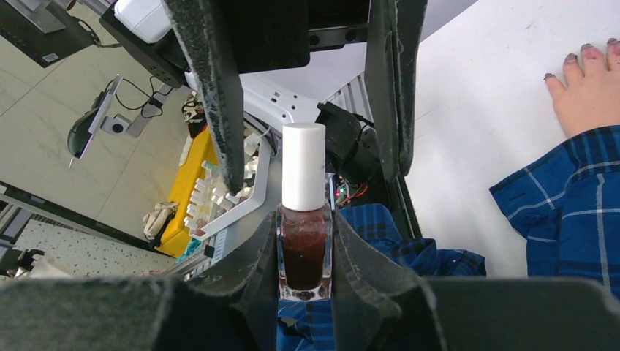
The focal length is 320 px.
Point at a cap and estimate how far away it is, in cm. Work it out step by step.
Location: (302, 134)
Opposite edges: (303, 123), (303, 210)
Size in pixels = 210 − 123 = 87 px
True size ≈ 3.1 cm
Depth = focal length × true size ÷ size in pixels = 320 × 3.1 ÷ 87 = 11.4 cm
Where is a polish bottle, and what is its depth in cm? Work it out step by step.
Location: (304, 212)
Opposite edges: (304, 123), (304, 300)
Size in pixels = 300 − 123 = 177 px
True size ≈ 6.6 cm
Depth = focal length × true size ÷ size in pixels = 320 × 6.6 ÷ 177 = 11.9 cm
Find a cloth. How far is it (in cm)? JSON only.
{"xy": [414, 252], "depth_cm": 26.1}
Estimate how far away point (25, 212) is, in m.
2.165
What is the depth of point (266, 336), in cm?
8.5
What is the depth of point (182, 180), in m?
2.740
